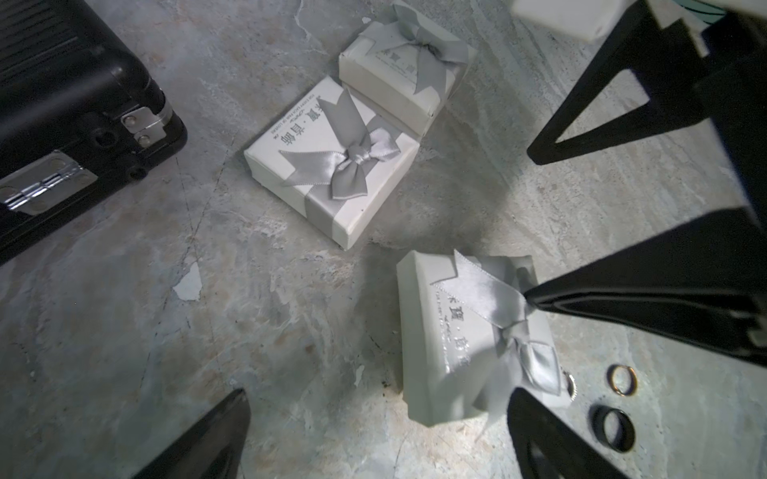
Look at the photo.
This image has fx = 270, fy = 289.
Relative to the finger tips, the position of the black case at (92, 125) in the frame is higher.
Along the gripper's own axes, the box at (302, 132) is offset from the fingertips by 0.044 meters to the left, 0.072 meters up and 0.104 meters forward.
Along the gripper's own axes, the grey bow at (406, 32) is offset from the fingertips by 0.019 meters to the right, 0.127 meters up and 0.166 meters forward.
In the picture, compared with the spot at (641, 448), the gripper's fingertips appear higher.
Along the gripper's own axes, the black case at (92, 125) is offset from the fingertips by 0.136 meters to the left, 0.078 meters up and 0.075 meters forward.
